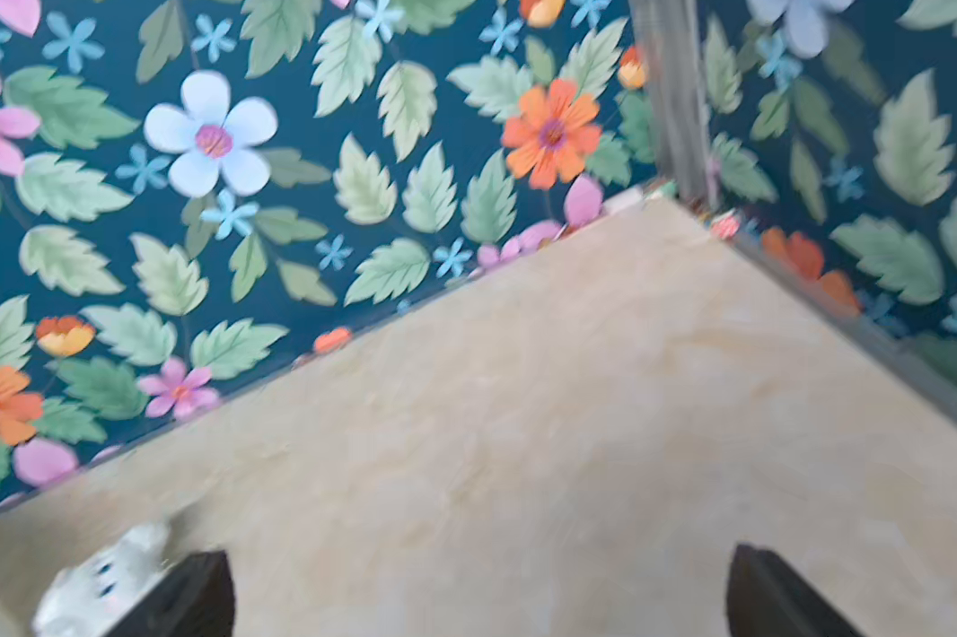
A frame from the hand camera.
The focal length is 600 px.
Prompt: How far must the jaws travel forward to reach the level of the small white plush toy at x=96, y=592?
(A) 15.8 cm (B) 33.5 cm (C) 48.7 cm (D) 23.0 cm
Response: (A) 15.8 cm

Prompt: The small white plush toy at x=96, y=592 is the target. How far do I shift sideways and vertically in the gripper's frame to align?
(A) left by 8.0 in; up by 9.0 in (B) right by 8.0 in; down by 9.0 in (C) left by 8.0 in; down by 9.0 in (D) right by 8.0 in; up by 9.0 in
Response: (C) left by 8.0 in; down by 9.0 in

